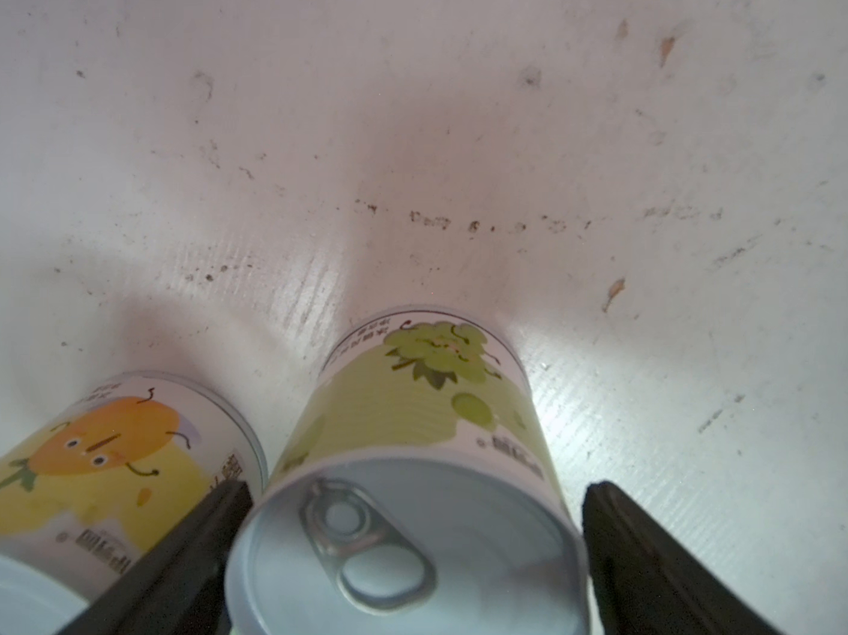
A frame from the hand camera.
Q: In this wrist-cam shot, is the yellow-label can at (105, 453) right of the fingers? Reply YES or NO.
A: NO
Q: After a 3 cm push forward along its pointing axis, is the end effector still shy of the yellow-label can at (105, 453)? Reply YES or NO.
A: NO
